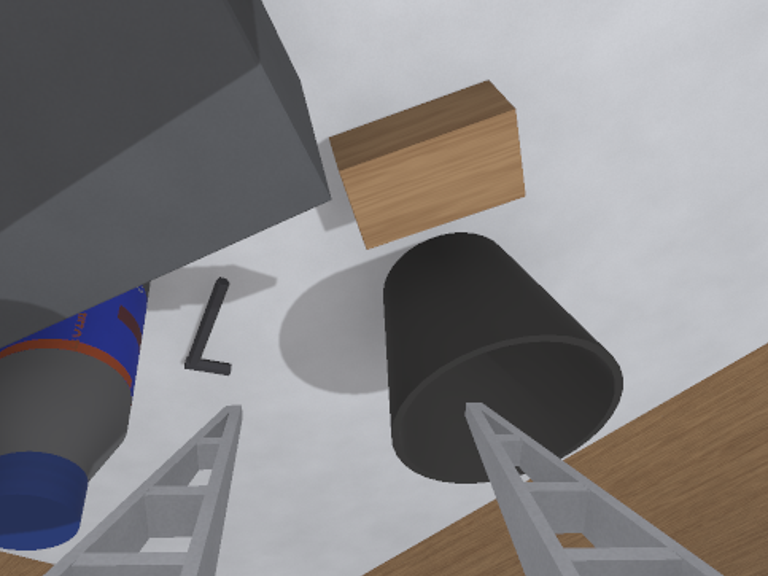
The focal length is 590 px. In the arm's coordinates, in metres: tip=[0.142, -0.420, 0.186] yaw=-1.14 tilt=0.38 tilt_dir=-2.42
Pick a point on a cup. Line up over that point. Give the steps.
Cup: at (465, 319)
Spot straight below the gripper: (311, 209)
Error right in the image: about 0.047 m
Error up in the image: about -0.011 m
Image right, in the arm's axes = (cos(yaw), sin(yaw)) = (cos(-1.14), sin(-1.14)) = (0.418, -0.909)
Image up, in the arm's axes = (-sin(yaw), cos(yaw)) = (0.909, 0.418)
Move = error right * image right + error up * image up = 0.047 * (0.418, -0.909) + (-0.011) * (0.909, 0.418) = (0.010, -0.047) m
New position = tip + move = (0.142, -0.420) + (0.010, -0.047) = (0.152, -0.467) m
Length of the move = sqrt(0.010^2 + (-0.047)^2) = 0.048 m
Lined up before the move (within 0.02 m)? 0.048 >= 0.02, so no
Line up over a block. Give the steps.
Block: at (431, 164)
Spot straight below the gripper: (311, 209)
Error right in the image: about 0.039 m
Error up in the image: about 0.032 m
Image right, in the arm's axes = (cos(yaw), sin(yaw)) = (cos(-1.14), sin(-1.14)) = (0.418, -0.909)
Image up, in the arm's axes = (-sin(yaw), cos(yaw)) = (0.909, 0.418)
Move = error right * image right + error up * image up = 0.039 * (0.418, -0.909) + 0.032 * (0.909, 0.418) = (0.045, -0.022) m
New position = tip + move = (0.142, -0.420) + (0.045, -0.022) = (0.187, -0.442) m
Length of the move = sqrt(0.045^2 + (-0.022)^2) = 0.050 m
Lined up before the move (within 0.02 m)? 0.050 >= 0.02, so no
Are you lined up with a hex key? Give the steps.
Hex key: at (205, 331)
Spot straight below the gripper: (311, 209)
Error right in the image: about -0.050 m
Error up in the image: about -0.058 m
Image right, in the arm's axes = (cos(yaw), sin(yaw)) = (cos(-1.14), sin(-1.14)) = (0.418, -0.909)
Image up, in the arm's axes = (-sin(yaw), cos(yaw)) = (0.909, 0.418)
Move = error right * image right + error up * image up = -0.050 * (0.418, -0.909) + (-0.058) * (0.909, 0.418) = (-0.074, 0.021) m
New position = tip + move = (0.142, -0.420) + (-0.074, 0.021) = (0.068, -0.399) m
Length of the move = sqrt((-0.074)^2 + 0.021^2) = 0.077 m
Lined up (within 0.02 m)? 0.077 >= 0.02, so no
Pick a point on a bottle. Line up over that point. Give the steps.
Bottle: at (51, 422)
Spot straight below the gripper: (311, 209)
Error right in the image: about -0.086 m
Error up in the image: about -0.009 m
Image right, in the arm's axes = (cos(yaw), sin(yaw)) = (cos(-1.14), sin(-1.14)) = (0.418, -0.909)
Image up, in the arm's axes = (-sin(yaw), cos(yaw)) = (0.909, 0.418)
Move = error right * image right + error up * image up = -0.086 * (0.418, -0.909) + (-0.009) * (0.909, 0.418) = (-0.044, 0.074) m
New position = tip + move = (0.142, -0.420) + (-0.044, 0.074) = (0.098, -0.346) m
Length of the move = sqrt((-0.044)^2 + 0.074^2) = 0.086 m
Lined up before the move (within 0.02 m)? 0.086 >= 0.02, so no
